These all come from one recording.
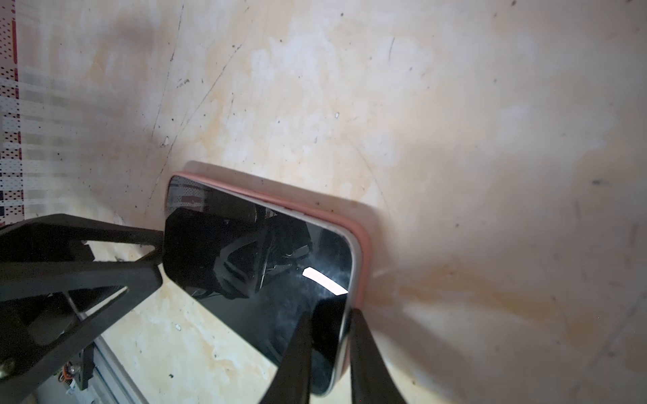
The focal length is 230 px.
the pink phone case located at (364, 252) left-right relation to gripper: right
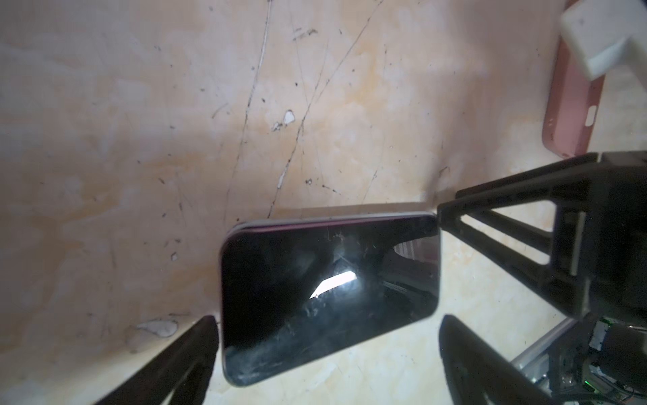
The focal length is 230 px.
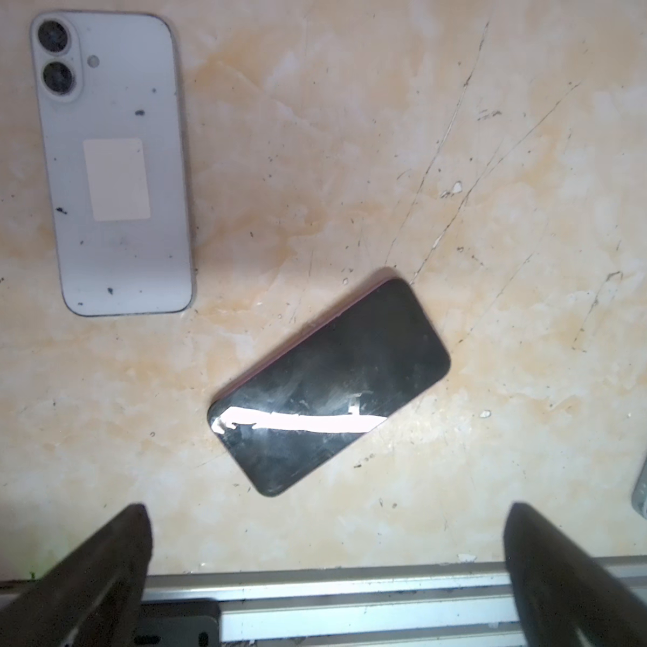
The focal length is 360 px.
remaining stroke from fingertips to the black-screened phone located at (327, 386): 12.3 centimeters
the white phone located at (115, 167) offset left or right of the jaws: left 11.1 centimeters
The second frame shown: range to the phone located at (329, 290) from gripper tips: 3.6 centimeters
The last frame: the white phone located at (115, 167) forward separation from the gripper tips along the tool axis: 14.9 centimeters
